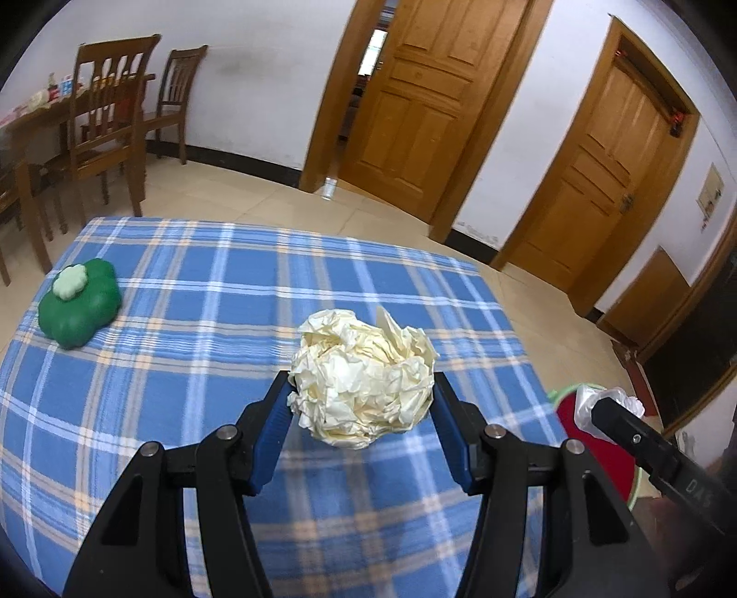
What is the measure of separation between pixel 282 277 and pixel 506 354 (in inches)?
9.95

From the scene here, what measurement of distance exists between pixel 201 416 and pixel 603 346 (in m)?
2.415

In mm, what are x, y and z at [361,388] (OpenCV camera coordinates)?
(-1, 29, 95)

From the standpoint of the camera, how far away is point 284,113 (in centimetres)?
137.9

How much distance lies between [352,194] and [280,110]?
0.762m

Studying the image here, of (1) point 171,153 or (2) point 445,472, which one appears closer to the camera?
(2) point 445,472

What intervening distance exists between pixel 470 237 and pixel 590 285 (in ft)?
3.670

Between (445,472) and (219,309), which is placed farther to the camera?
(219,309)

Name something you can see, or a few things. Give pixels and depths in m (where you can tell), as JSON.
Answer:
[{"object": "green flower-shaped toy", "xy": [78, 306]}, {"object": "blue plaid table", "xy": [207, 285], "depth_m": 0.230}, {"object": "crumpled cream paper ball", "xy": [364, 377], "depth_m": 0.096}]

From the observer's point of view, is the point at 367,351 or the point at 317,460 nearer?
the point at 367,351

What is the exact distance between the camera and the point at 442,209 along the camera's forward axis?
63.79 inches

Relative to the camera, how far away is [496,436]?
7.0cm

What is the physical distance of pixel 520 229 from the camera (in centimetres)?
152.6

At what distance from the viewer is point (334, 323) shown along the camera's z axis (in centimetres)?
11.3

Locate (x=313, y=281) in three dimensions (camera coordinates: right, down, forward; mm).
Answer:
(-51, -22, 276)

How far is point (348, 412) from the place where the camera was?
0.302 ft

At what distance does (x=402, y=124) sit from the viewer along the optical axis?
1.573 m

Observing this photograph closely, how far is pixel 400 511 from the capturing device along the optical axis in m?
0.146
